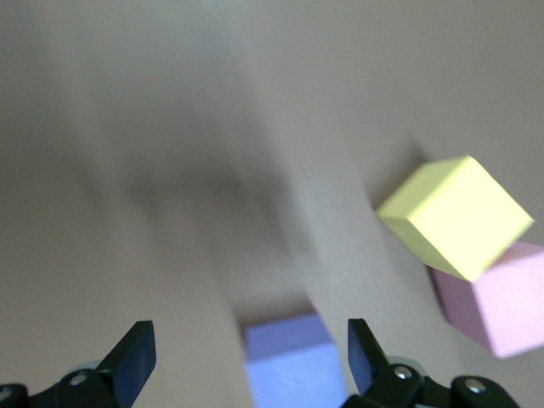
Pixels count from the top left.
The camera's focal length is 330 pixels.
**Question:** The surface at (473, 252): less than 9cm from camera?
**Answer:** no

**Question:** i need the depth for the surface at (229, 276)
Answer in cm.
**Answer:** about 26.9cm

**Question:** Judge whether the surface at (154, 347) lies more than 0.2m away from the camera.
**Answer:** no

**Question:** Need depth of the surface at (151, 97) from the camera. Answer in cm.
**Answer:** about 26.5cm

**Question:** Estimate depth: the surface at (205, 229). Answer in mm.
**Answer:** about 268mm

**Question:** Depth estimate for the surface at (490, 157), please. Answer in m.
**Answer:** about 0.274m

